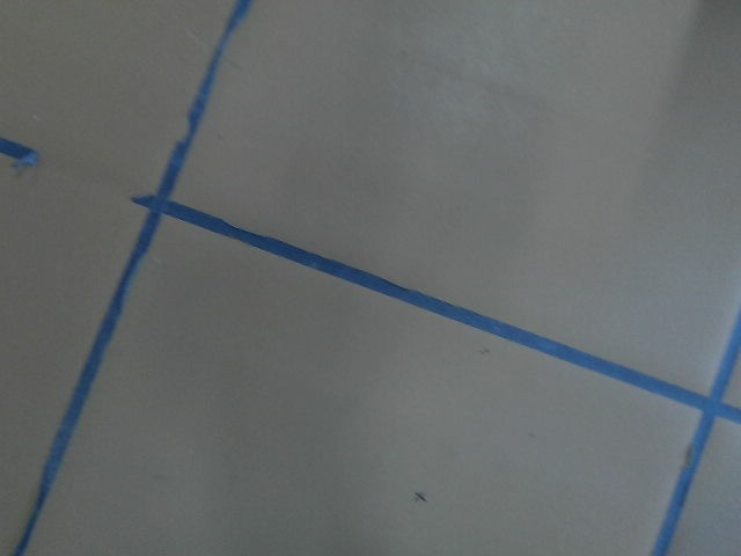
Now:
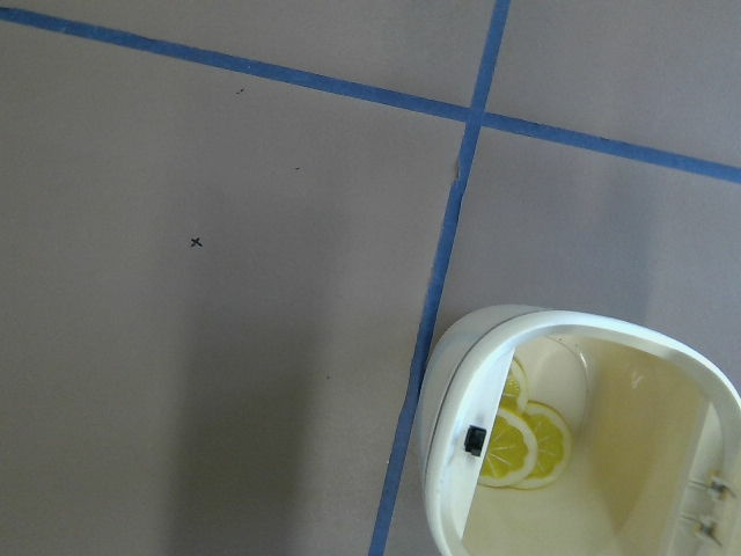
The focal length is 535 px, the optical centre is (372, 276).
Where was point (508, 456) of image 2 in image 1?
out of view
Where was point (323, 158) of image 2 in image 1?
[558, 428]
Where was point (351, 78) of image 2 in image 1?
[595, 352]
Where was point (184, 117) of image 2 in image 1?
[424, 369]
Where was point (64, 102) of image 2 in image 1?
[304, 337]
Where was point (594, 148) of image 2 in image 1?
out of view
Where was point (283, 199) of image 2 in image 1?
[512, 464]
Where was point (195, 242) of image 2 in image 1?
[417, 497]
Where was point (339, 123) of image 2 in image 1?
[578, 395]
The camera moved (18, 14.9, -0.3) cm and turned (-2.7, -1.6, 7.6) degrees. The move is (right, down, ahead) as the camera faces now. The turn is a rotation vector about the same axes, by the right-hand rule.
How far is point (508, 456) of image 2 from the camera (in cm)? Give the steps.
Same point in image 1: out of view, so can't triangulate
Depth ≈ 35.6 cm
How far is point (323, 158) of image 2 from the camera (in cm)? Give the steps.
Same point in image 1: (558, 428)
Lens distortion: small
Corrected for the turn = (558, 428) rotated by (2.7, 1.6, -7.6) degrees = (590, 376)
Shift in x = 590 - 323 = 267 px
Pixels from centre = 590 - 372 = 218 px
Depth = (focal length × move right - pixels from centre × move ahead) / shift = (535 × 18 - 218 × (-0.3)) / 267 = (9630 - (-65.4)) / 267 = 9695.4 / 267 = 36.3 cm
